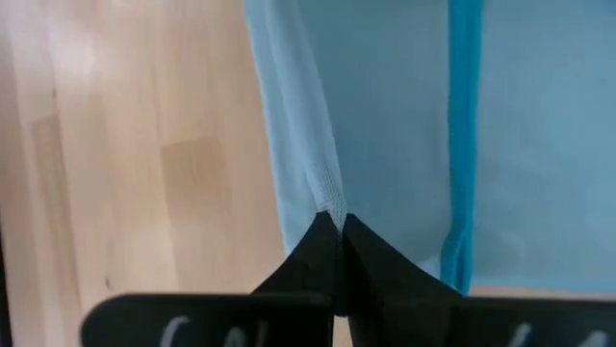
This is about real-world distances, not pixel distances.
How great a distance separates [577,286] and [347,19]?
149mm

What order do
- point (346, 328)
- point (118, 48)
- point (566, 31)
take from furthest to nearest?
point (118, 48) → point (346, 328) → point (566, 31)

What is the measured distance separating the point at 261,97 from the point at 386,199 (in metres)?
0.085

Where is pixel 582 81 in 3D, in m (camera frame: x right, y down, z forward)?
(0.104, -0.035, 0.117)

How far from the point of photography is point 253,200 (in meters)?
0.174

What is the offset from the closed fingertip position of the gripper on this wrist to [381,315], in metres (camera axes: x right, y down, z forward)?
(0.004, 0.009, -0.049)

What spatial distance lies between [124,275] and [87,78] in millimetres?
138

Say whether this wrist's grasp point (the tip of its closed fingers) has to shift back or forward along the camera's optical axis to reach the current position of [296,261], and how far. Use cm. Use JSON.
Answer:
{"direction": "back", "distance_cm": 4.3}

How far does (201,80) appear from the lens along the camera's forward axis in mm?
183

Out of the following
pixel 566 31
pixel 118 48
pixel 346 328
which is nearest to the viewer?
pixel 566 31

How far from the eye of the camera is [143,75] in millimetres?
197

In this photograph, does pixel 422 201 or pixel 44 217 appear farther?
pixel 44 217

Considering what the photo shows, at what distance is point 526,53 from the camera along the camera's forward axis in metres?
0.122

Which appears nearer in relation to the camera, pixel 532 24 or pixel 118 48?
pixel 532 24

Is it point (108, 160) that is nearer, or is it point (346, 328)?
point (346, 328)

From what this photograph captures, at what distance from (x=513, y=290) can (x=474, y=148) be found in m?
0.062

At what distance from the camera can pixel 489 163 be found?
129 mm

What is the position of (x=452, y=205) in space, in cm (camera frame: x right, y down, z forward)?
(6.4, 1.4, 13.6)

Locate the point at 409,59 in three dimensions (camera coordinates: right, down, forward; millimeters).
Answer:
(45, -51, 138)

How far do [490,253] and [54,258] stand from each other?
29.2 centimetres

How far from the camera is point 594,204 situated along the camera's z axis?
11.8cm

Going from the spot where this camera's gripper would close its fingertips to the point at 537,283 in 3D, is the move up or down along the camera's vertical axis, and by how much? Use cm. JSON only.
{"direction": "down", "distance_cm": 2.7}

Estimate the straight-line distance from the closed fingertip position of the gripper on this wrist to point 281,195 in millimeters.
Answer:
61

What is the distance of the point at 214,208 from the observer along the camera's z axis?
184mm

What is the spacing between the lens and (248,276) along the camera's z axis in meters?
0.177

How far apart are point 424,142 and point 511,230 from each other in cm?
5.1

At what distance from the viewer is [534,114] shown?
4.82 inches
